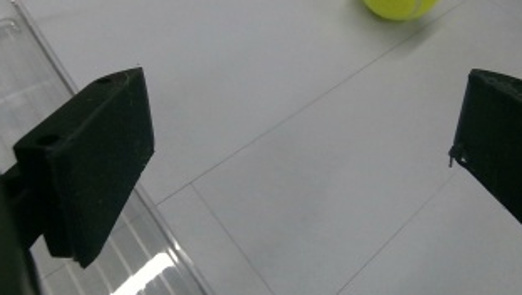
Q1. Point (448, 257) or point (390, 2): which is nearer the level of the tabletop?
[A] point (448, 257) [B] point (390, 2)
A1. [A]

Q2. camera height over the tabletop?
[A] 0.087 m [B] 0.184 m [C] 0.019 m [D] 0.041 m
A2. [B]

